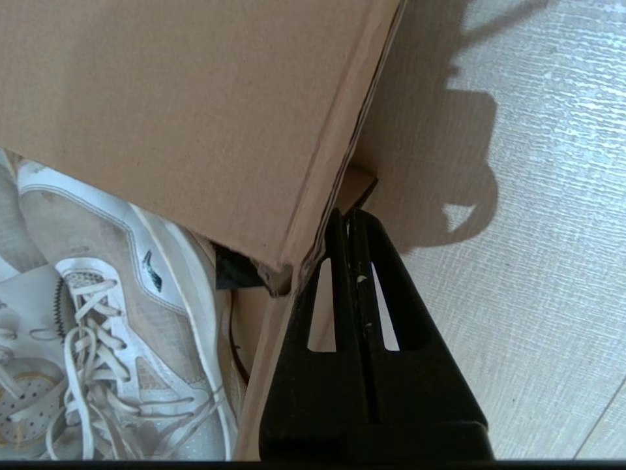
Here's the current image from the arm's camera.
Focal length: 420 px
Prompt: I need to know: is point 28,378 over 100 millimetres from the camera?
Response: yep

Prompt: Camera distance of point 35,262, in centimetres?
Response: 24.9 centimetres.

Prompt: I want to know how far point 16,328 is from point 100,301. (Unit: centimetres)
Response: I get 6.6 centimetres.

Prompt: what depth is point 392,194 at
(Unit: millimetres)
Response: It's 242 millimetres away.

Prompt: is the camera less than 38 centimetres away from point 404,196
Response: yep

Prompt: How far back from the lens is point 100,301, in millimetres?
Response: 230 millimetres.

